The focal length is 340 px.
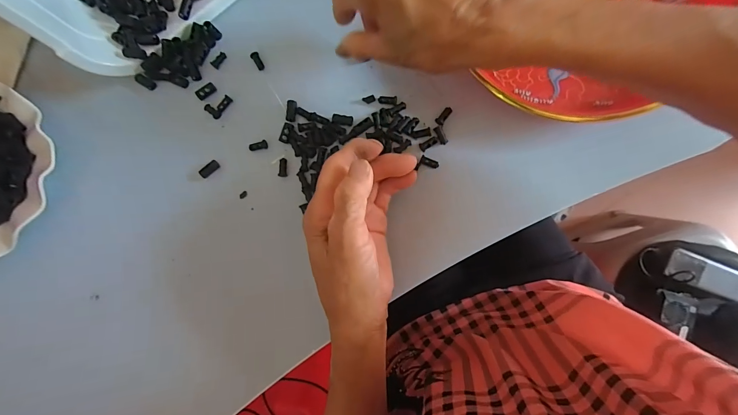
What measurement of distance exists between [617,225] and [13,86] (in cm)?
111.2

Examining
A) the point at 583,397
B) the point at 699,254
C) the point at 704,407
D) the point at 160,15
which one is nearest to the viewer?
the point at 704,407

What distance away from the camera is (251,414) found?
52.6cm

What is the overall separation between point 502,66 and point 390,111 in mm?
114

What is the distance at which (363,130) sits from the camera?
298 millimetres

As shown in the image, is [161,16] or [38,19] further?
[161,16]

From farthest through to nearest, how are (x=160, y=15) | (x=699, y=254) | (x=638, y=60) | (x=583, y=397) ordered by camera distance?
(x=699, y=254)
(x=160, y=15)
(x=583, y=397)
(x=638, y=60)

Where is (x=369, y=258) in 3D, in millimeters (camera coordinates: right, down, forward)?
(0, 33, 217)

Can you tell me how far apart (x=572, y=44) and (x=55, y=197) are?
423 mm

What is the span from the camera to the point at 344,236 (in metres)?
0.212

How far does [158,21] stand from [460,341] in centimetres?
43.1

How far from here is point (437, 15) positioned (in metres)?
0.197

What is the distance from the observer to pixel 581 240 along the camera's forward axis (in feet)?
2.977

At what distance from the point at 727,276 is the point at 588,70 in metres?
0.656

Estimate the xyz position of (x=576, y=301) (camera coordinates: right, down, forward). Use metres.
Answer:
(0.206, 0.093, 0.333)

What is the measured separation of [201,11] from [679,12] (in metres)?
0.354

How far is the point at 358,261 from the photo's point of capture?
0.213m

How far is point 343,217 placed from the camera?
0.216 metres

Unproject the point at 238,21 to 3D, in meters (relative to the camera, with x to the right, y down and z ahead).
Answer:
(-0.125, -0.179, 0.322)

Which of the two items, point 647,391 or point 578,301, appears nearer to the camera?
point 647,391

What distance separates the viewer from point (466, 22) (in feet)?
0.634

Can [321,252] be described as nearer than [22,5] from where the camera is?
Yes

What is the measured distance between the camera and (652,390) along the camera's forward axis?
8.01 inches
